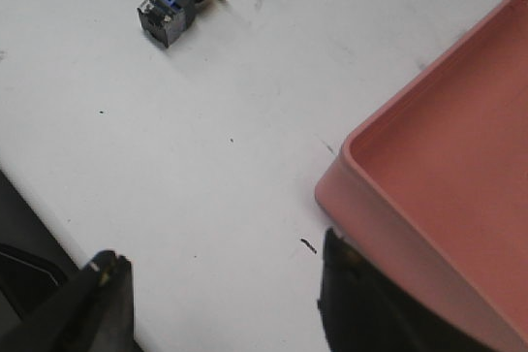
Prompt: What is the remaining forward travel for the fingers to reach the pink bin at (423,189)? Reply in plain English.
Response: The axial distance from the jaws to the pink bin at (423,189) is 24.9 centimeters.

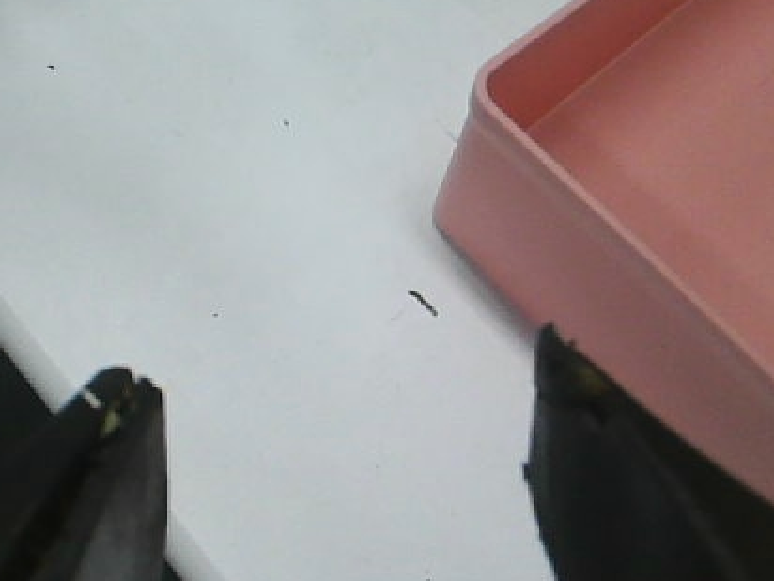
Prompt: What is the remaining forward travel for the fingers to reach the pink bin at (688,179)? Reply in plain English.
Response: The axial distance from the jaws to the pink bin at (688,179) is 31.0 centimeters.

